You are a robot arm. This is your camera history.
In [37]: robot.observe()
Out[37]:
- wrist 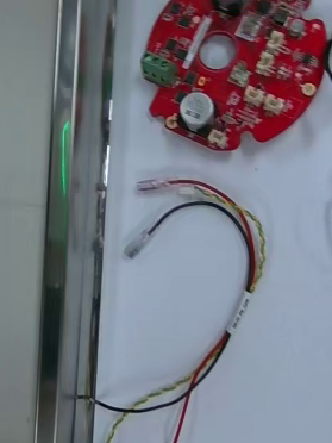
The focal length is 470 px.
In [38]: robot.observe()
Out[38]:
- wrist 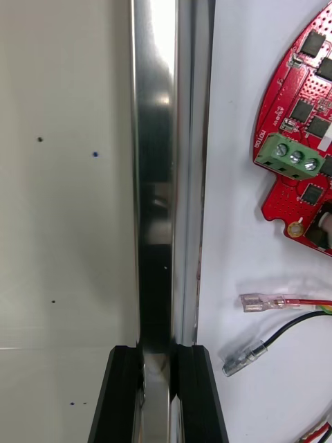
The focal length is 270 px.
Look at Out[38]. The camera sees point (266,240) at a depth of 11 cm.
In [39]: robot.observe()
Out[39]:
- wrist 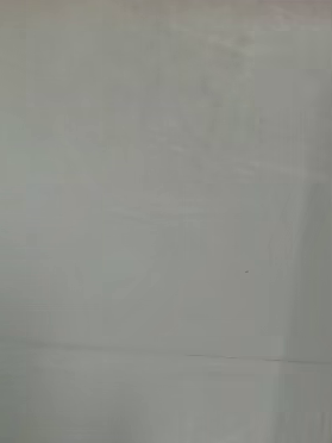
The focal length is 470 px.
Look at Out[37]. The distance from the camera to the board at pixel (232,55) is 25 cm.
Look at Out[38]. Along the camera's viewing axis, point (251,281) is 12 cm out.
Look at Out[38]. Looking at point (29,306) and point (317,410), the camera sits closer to point (29,306).
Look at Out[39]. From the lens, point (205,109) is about 22 cm away.
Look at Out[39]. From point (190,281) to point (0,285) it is 9 cm.
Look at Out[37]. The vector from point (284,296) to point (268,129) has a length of 9 cm.
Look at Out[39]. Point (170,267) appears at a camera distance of 23 cm.
